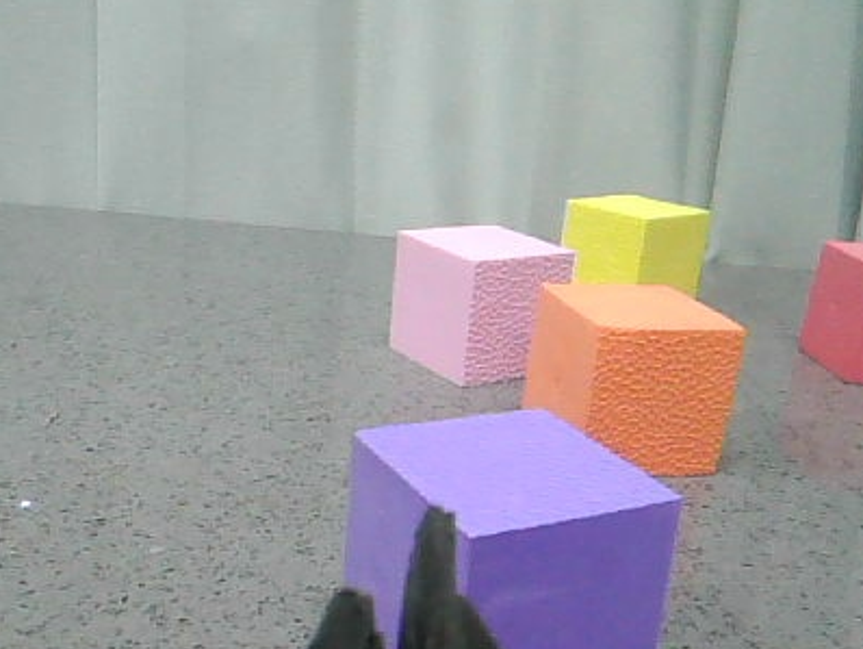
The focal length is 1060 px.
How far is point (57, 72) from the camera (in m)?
0.738
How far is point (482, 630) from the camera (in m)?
0.107
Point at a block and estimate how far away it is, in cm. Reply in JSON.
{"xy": [567, 530], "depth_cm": 23.7}
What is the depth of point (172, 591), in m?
0.304
